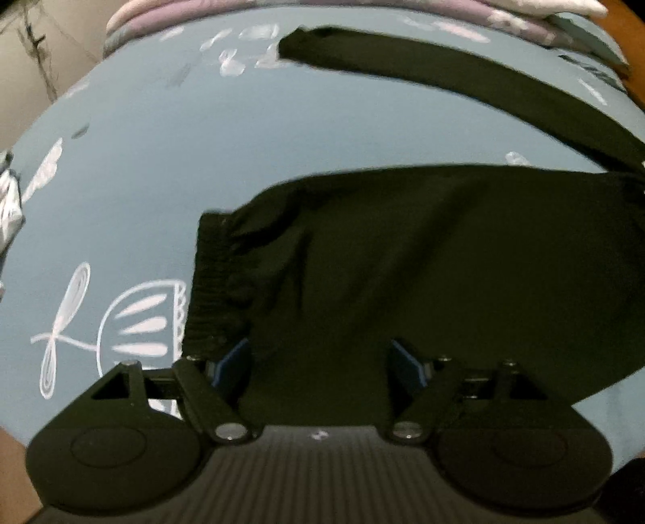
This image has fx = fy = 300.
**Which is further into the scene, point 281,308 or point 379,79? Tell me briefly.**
I'd go with point 379,79.

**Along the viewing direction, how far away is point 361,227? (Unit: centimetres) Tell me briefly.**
That's 20 cm.

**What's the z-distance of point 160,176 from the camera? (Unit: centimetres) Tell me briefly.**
25 cm from the camera.

